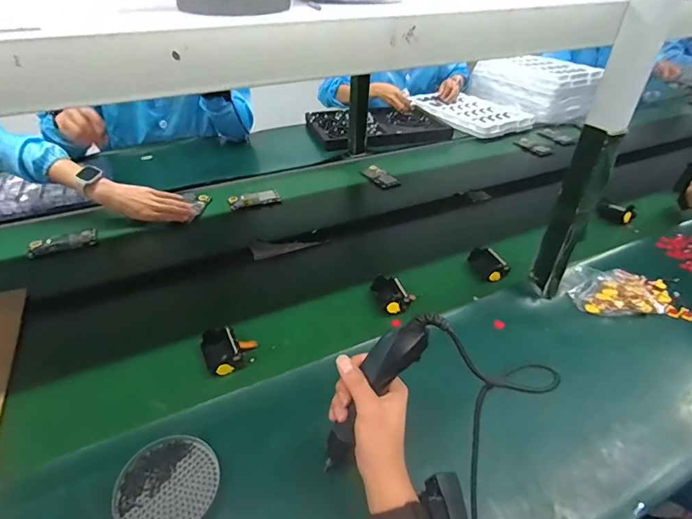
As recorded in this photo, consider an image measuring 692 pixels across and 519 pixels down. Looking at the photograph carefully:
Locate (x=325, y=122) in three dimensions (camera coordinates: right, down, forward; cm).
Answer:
(-7.0, -45.5, 140.6)

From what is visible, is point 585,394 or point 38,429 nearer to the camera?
point 38,429

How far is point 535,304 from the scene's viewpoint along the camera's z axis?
30.00 inches

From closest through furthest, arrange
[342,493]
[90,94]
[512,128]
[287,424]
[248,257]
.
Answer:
1. [90,94]
2. [342,493]
3. [287,424]
4. [248,257]
5. [512,128]

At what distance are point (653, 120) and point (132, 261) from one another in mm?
2185

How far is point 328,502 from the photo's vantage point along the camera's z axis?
1.605 feet

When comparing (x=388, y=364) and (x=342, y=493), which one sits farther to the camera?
(x=342, y=493)

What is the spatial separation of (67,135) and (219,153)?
43.5cm

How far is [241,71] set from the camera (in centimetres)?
36.9

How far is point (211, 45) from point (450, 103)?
142.2 centimetres

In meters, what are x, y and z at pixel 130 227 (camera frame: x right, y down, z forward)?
(-0.501, -0.074, 0.971)

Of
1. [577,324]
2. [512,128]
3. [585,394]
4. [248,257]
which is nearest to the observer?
[585,394]

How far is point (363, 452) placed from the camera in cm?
43.0

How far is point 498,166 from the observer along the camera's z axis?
1339 mm

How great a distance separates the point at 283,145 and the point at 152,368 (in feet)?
3.42

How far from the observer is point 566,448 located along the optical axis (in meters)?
0.56

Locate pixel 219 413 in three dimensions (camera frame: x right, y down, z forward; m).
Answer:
(-0.172, 0.208, 0.566)

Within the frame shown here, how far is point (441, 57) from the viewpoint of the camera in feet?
1.49

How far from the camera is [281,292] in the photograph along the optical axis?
2.762 ft

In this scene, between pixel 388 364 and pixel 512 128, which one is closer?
pixel 388 364

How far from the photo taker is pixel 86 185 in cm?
90.0

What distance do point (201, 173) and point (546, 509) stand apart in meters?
1.17

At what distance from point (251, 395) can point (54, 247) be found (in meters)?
0.60
